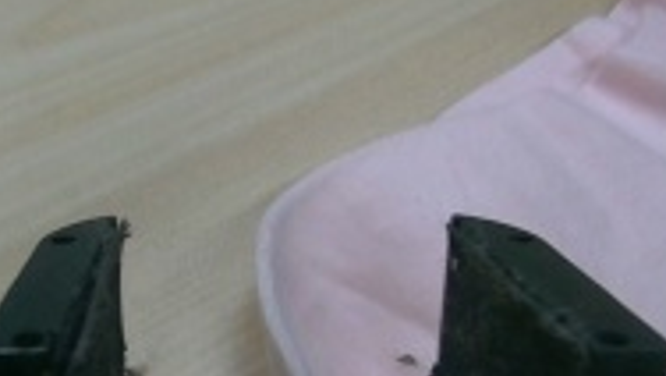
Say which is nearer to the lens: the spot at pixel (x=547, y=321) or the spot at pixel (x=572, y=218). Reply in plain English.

The nearer one is the spot at pixel (x=547, y=321).

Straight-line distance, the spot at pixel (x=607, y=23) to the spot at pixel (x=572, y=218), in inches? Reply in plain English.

About 3 in, straight-line.

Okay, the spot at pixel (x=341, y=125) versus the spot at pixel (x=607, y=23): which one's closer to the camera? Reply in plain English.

The spot at pixel (x=341, y=125) is closer to the camera.

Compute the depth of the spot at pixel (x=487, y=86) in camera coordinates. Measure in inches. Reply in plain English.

8 in or so.

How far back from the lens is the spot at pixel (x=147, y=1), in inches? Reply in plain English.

Looks like 8 in.

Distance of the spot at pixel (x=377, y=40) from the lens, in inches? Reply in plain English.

8 in, roughly.

